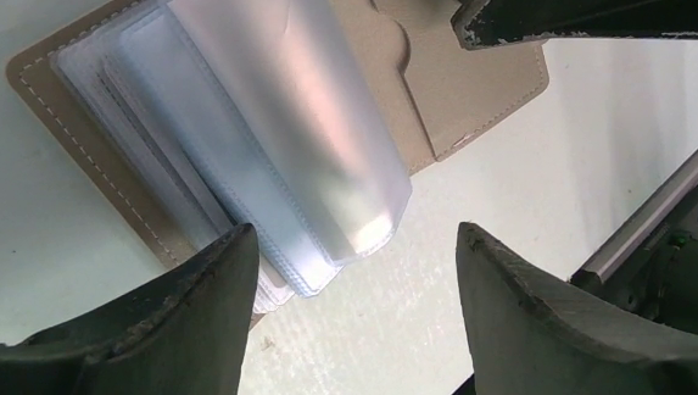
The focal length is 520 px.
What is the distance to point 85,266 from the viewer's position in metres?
0.14

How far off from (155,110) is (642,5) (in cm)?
13.2

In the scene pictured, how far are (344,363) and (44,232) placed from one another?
0.389 ft

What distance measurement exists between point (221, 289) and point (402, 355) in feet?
0.44

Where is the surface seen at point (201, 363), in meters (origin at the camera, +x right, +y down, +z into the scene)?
(-0.027, 0.031, 0.099)

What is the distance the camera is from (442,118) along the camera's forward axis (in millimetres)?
193

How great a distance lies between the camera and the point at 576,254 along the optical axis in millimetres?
297

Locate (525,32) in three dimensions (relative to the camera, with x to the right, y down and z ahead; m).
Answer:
(0.053, -0.050, 0.154)

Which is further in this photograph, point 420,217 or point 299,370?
point 420,217

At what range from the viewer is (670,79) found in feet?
1.08

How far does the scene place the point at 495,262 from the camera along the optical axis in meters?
0.11

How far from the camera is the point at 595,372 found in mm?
61

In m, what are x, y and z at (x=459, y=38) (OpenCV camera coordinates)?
(0.035, -0.050, 0.160)

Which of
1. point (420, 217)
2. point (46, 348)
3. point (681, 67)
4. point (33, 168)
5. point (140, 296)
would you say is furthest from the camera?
point (681, 67)

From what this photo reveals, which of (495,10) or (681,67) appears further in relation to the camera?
(681,67)

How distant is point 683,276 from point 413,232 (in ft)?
0.71

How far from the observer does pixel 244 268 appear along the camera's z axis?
5.21 inches

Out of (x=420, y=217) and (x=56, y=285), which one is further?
(x=420, y=217)

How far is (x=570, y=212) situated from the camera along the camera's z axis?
0.935 ft

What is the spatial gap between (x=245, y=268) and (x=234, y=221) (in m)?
0.02

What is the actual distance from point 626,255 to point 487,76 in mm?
195

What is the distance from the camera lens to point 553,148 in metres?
0.27

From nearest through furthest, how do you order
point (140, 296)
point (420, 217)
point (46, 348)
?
1. point (46, 348)
2. point (140, 296)
3. point (420, 217)
